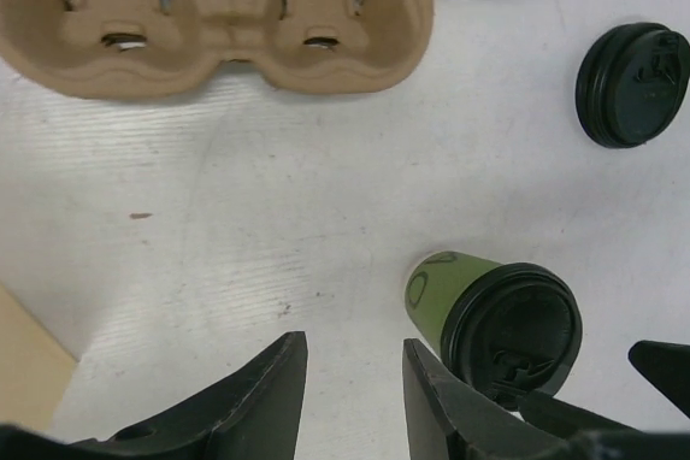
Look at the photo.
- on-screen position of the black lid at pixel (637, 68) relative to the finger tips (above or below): above
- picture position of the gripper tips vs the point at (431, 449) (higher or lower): higher
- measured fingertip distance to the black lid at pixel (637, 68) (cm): 33.0
